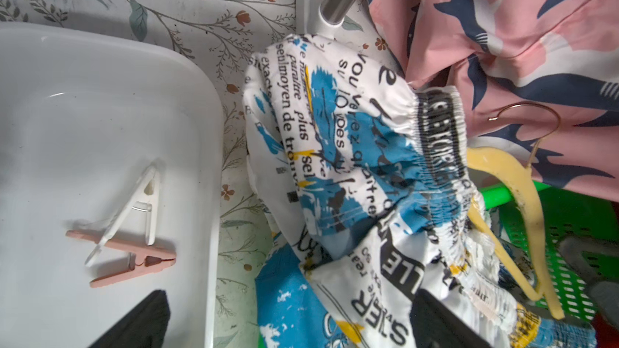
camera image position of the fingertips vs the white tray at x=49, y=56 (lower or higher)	lower
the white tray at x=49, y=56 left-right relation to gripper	left
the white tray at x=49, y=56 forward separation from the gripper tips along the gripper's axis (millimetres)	114
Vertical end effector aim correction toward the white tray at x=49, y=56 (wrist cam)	up
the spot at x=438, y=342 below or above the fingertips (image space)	below
